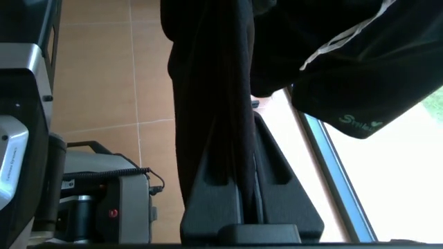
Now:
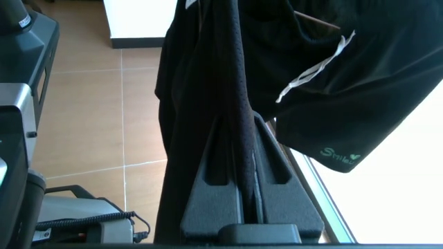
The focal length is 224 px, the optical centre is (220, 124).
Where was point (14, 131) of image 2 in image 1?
[30, 95]
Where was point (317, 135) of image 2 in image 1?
[339, 104]
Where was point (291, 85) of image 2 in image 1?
[319, 51]
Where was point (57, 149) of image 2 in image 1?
[73, 105]
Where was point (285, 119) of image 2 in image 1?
[305, 85]
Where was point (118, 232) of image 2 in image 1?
[135, 185]
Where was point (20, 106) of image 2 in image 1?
[33, 69]
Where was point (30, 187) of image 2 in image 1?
[52, 148]
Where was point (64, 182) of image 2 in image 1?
[82, 138]
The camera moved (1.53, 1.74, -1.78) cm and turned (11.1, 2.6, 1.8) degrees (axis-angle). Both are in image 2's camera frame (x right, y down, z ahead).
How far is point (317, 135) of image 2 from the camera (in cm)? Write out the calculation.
Same point in image 1: (339, 104)
Lens distortion: small
With the camera's turn undone = (339, 104) rotated by (-11.1, -2.6, -1.8) degrees = (326, 144)
Parallax in x = 326 − 317 = 9 px, too small to triangulate
Depth by eye ≈ 53.2 cm
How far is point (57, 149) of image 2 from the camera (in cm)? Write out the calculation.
Same point in image 1: (73, 105)
Lens distortion: small
With the camera's turn undone = (73, 105) rotated by (-11.1, -2.6, -1.8) degrees = (57, 154)
Parallax in y = 154 − 149 = 5 px, too small to triangulate
Depth by eye ≈ 116.4 cm
